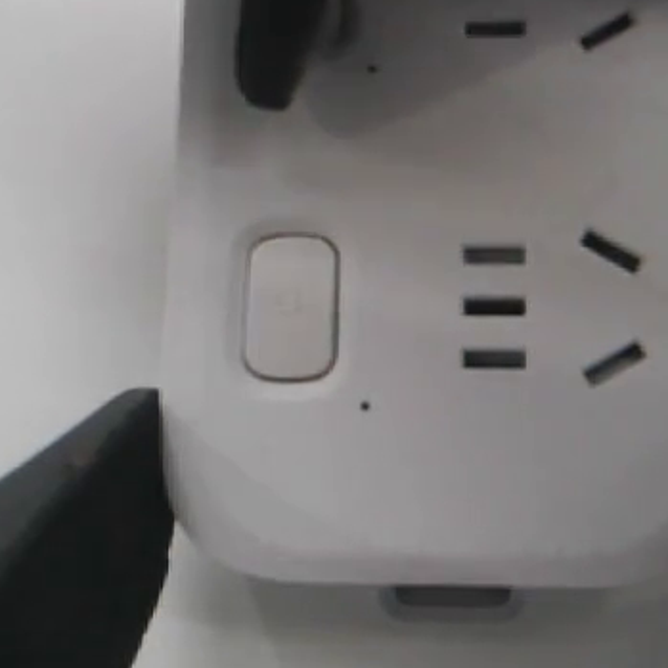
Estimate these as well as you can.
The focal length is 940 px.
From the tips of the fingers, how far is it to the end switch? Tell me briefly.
About 0.032 m straight-line.
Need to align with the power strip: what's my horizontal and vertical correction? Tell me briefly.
About 0.001 m to the left and 0.008 m up.
